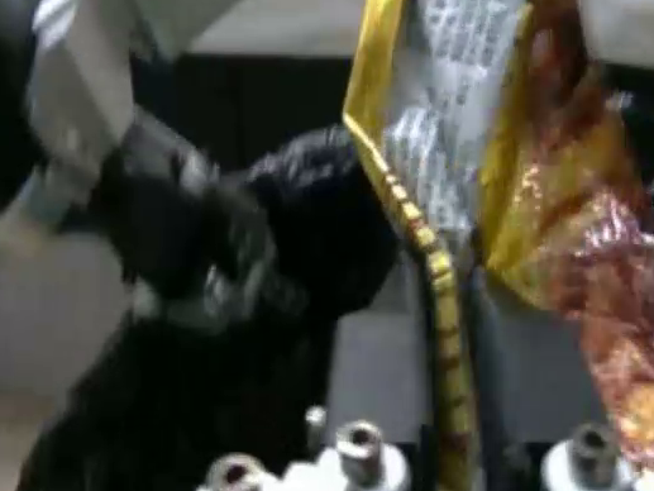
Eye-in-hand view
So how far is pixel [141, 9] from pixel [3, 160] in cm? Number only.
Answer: 4.7
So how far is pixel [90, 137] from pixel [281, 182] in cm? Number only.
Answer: 8.1
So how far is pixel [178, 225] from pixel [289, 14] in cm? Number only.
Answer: 38.4
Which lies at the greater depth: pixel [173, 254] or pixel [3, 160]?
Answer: pixel [173, 254]
